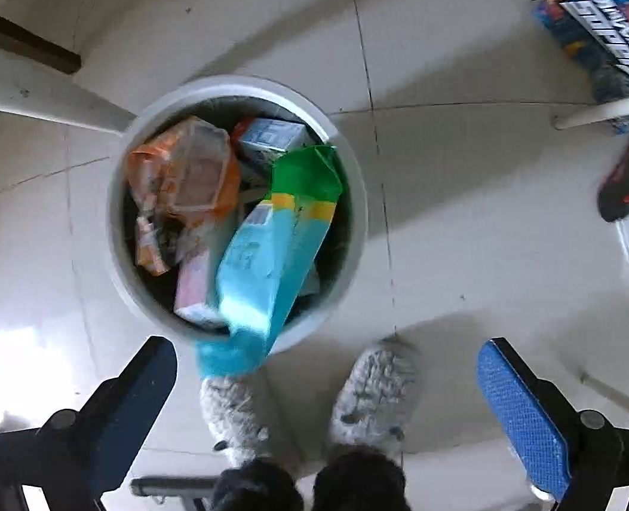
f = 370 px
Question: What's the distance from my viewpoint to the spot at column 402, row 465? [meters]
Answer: Close to 0.596 meters.

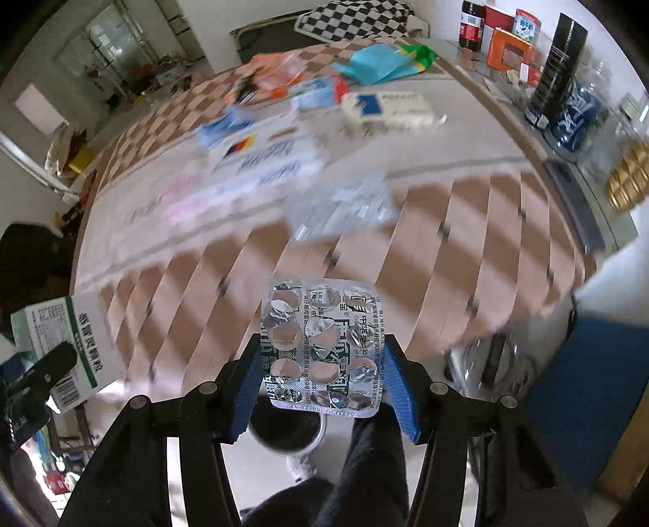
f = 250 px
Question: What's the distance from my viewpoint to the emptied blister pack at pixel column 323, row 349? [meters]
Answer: Close to 0.103 meters.

